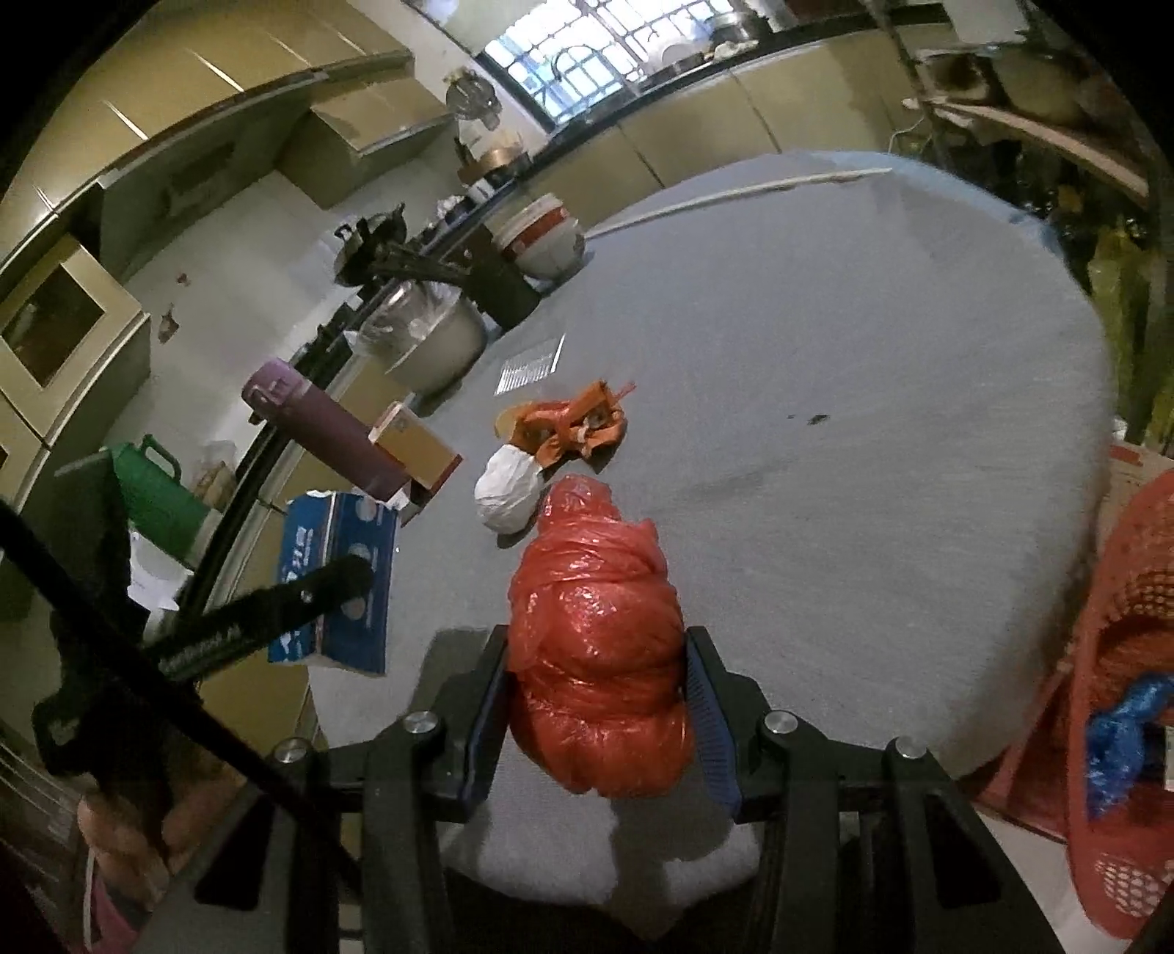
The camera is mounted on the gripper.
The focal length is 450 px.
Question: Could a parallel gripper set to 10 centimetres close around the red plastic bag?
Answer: Yes

